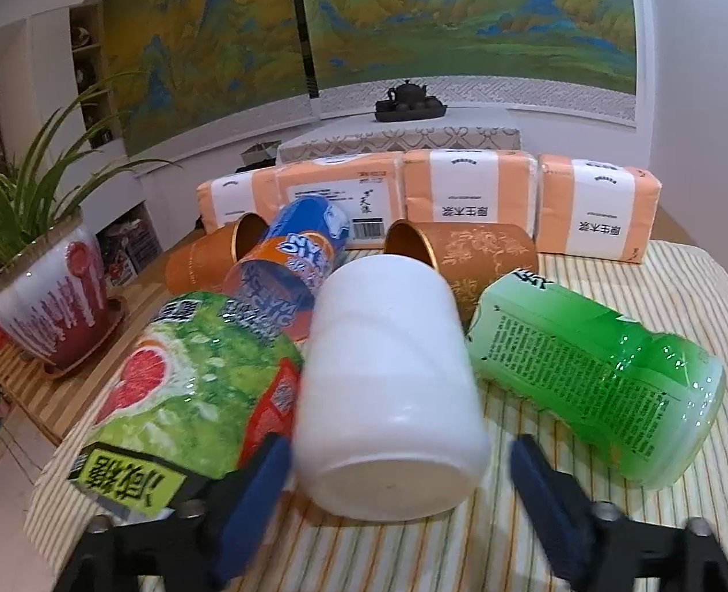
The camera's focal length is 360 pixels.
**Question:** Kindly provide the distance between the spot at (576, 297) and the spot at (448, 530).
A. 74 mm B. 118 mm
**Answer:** B. 118 mm

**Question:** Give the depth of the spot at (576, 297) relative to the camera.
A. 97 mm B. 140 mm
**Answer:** B. 140 mm

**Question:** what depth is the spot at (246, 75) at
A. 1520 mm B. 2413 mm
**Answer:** A. 1520 mm

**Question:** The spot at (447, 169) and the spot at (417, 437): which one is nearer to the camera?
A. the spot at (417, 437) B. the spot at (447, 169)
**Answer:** A. the spot at (417, 437)

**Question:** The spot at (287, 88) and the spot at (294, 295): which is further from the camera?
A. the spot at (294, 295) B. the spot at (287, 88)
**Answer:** B. the spot at (287, 88)

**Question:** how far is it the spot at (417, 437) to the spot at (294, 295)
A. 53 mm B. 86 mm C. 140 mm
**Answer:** C. 140 mm

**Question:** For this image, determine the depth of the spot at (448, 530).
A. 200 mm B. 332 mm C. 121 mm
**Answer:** C. 121 mm

